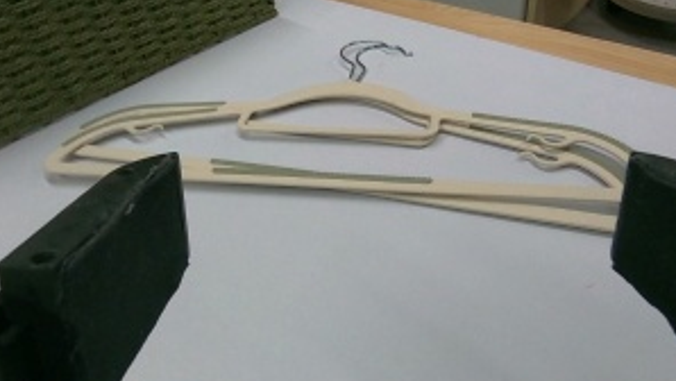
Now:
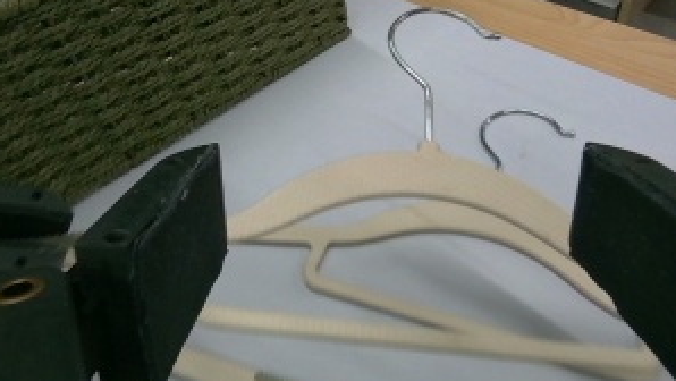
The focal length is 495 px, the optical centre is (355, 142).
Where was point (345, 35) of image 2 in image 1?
[274, 14]
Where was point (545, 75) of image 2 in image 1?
[402, 29]
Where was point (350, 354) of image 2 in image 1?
[266, 150]
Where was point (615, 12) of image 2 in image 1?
hidden
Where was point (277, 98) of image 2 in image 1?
[226, 49]
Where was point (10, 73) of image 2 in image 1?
[58, 5]
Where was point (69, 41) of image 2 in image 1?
out of view
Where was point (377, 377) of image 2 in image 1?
[281, 157]
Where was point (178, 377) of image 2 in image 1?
hidden
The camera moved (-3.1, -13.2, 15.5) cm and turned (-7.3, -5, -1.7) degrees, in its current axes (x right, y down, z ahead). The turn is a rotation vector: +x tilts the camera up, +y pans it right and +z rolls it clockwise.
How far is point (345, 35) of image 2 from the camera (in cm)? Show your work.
Same point in image 1: (274, 14)
Lens distortion: small
With the camera's turn undone = (274, 14) rotated by (7.3, 5, 1.7) degrees = (320, -56)
Shift in y = -56 - 35 = -91 px
Pixels from centre = -56 - 142 = -198 px
Depth = (focal length * move down - pixels from centre * move ahead) / shift = (495 * (-13.2) - (-198) * 15.5) / (-91) = (-6534 - (-3069)) / (-91) = -3465 / (-91) = 38.1 cm
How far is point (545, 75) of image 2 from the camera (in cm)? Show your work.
Same point in image 1: (402, 29)
Lens distortion: small
With the camera's turn undone = (402, 29) rotated by (7.3, 5, 1.7) degrees = (453, -39)
Shift in y = -39 - 75 = -114 px
Pixels from centre = -39 - 142 = -181 px
Depth = (focal length * move down - pixels from centre * move ahead) / shift = (495 * (-13.2) - (-181) * 15.5) / (-114) = (-6534 - (-2805.5)) / (-114) = -3728.5 / (-114) = 32.7 cm
